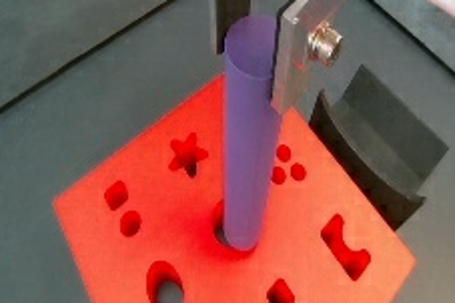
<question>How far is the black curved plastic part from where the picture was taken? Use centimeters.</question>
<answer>Maybe 37.3 cm.</answer>
